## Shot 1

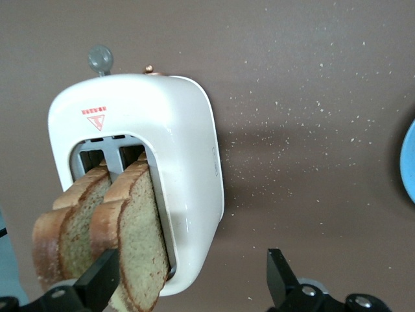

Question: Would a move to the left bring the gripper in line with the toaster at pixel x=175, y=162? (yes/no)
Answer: yes

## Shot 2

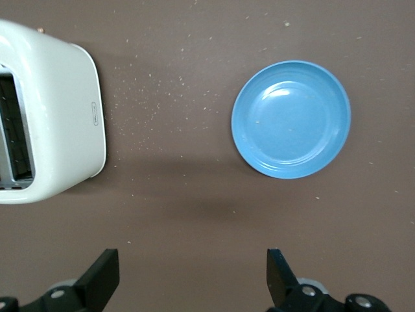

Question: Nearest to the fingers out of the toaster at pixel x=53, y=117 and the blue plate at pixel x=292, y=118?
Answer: toaster

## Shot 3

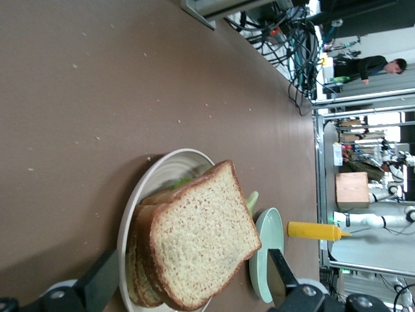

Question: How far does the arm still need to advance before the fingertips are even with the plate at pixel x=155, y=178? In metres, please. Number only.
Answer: 0.096

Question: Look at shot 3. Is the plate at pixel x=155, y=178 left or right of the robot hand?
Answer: left

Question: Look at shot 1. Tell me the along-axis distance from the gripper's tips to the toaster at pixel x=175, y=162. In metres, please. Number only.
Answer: 0.057

